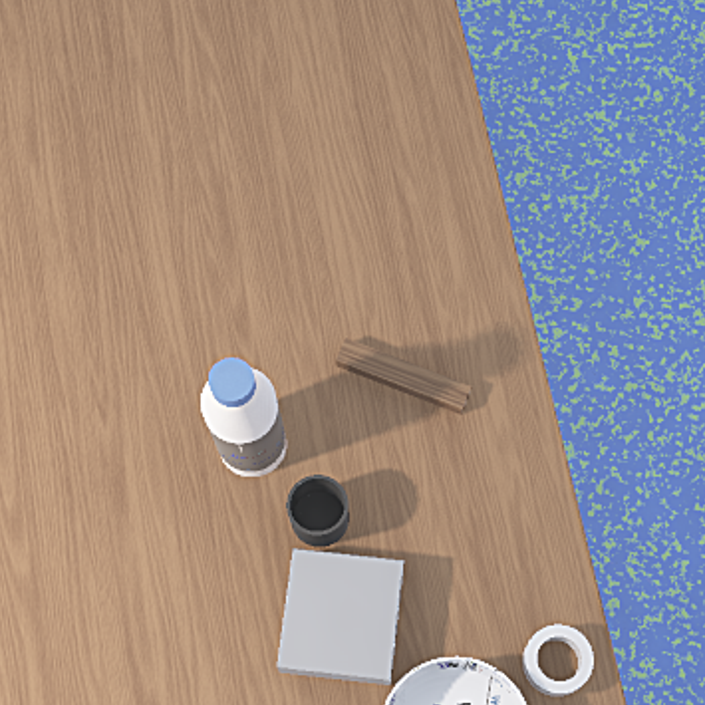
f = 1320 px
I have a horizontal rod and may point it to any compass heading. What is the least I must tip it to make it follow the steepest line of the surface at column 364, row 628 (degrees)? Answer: 0
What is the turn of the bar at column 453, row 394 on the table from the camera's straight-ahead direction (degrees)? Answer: 64
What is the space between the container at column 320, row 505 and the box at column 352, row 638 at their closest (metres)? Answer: 0.009
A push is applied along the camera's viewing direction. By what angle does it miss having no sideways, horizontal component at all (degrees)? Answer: 21
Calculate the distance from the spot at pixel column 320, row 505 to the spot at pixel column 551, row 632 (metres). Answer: 0.193
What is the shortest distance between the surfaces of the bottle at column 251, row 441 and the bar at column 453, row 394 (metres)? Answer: 0.063
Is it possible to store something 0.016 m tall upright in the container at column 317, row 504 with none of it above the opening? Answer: yes
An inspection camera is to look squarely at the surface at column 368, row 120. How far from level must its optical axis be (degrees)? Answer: 90
